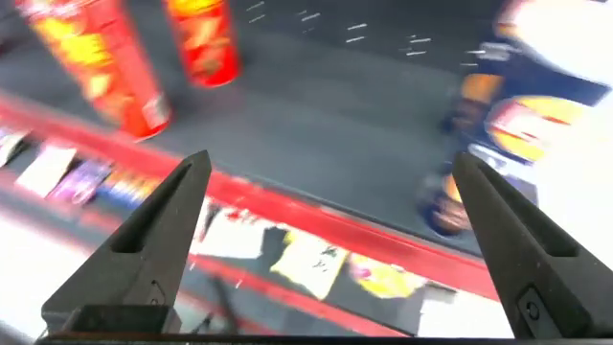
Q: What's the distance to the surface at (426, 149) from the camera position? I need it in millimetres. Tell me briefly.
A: Roughly 386 millimeters.
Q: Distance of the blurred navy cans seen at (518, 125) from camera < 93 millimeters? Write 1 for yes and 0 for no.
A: 0
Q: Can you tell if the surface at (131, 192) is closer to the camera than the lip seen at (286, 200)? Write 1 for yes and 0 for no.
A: 0
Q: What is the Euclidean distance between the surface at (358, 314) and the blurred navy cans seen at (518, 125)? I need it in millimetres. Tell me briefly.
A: Estimated: 582 millimeters.
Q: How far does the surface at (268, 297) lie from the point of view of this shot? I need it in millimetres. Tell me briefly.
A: 731 millimeters or so.
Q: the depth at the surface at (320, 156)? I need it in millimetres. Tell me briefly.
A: About 378 millimeters from the camera.
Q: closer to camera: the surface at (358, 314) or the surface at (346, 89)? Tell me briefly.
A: The surface at (346, 89), it seems.
